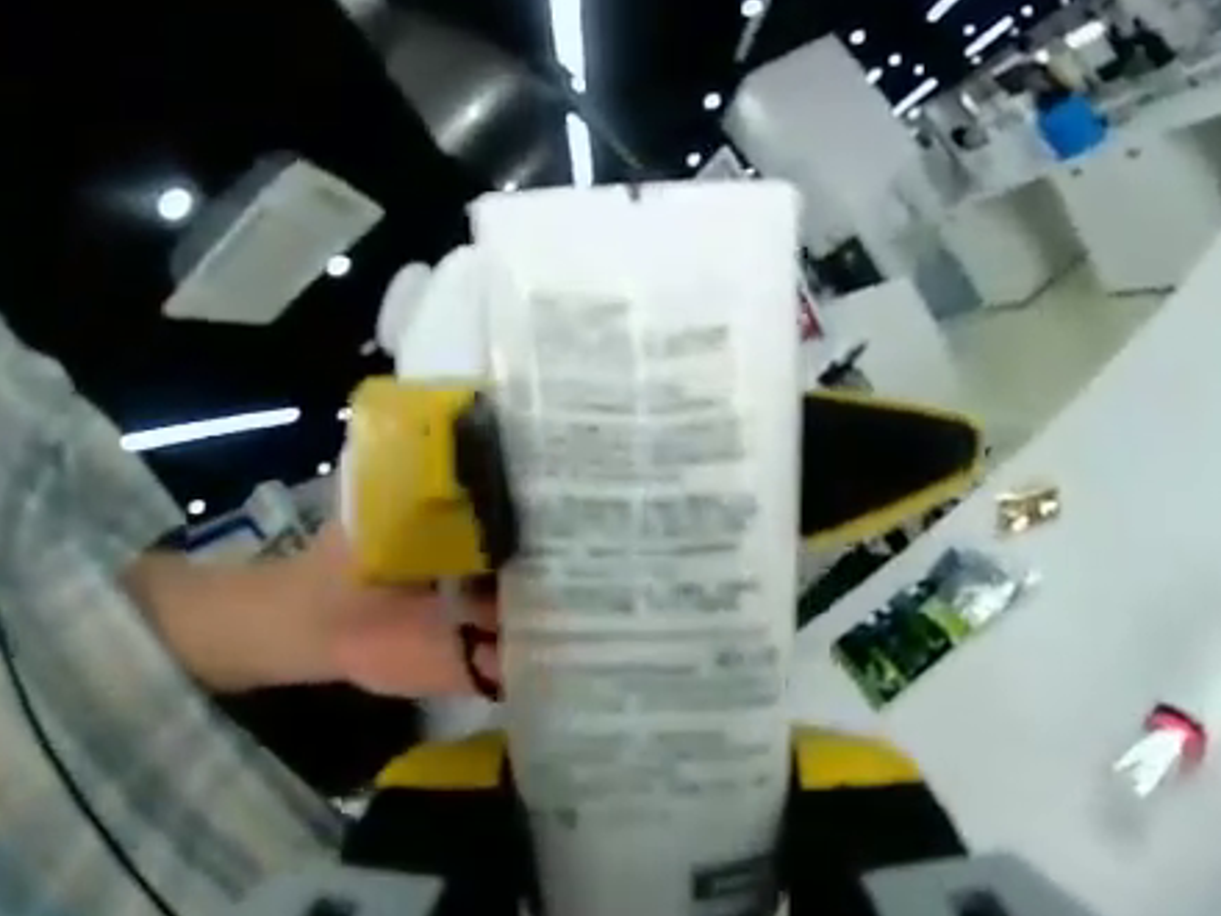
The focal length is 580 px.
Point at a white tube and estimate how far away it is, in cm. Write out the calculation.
Location: (639, 623)
Endpoints: (504, 655), (790, 651)
Apparent size = sqrt((790 - 504)**2 + (655 - 651)**2) = 286 px
Physical size ~ 4.1 cm
Distance from the camera = focal length * physical size / apparent size = 580 * 4.1 / 286 = 8.3 cm
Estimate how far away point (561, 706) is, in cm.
7.9
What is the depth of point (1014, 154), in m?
2.403
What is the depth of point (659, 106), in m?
3.942
